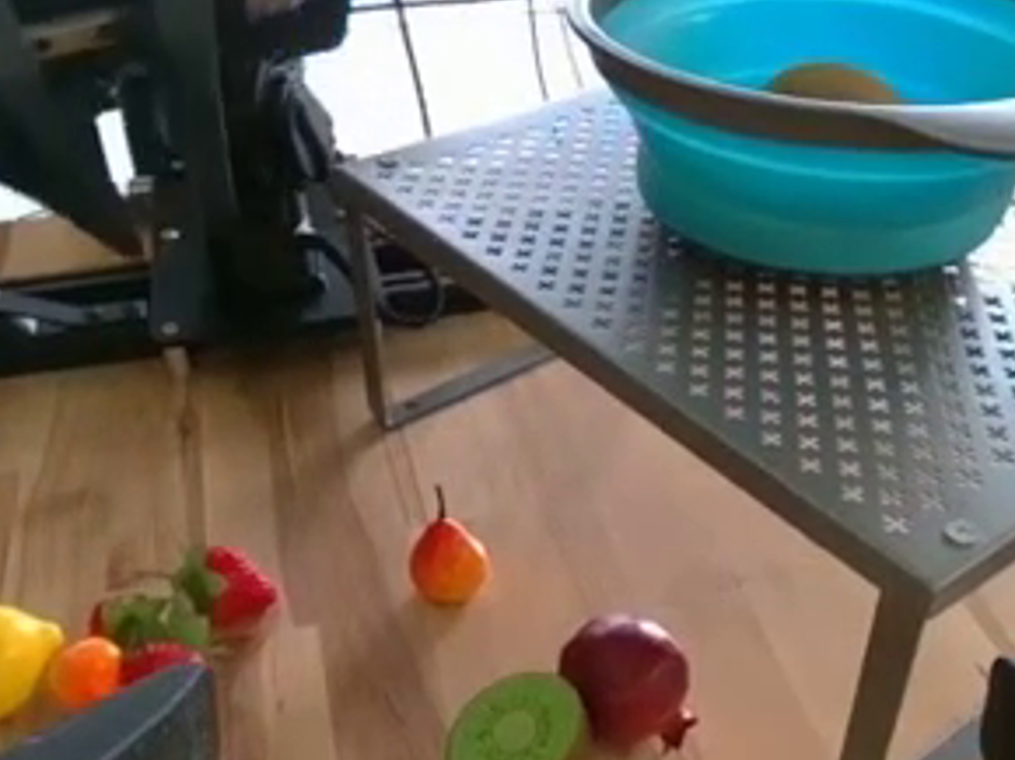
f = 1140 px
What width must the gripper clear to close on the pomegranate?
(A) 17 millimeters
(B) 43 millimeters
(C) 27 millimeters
B
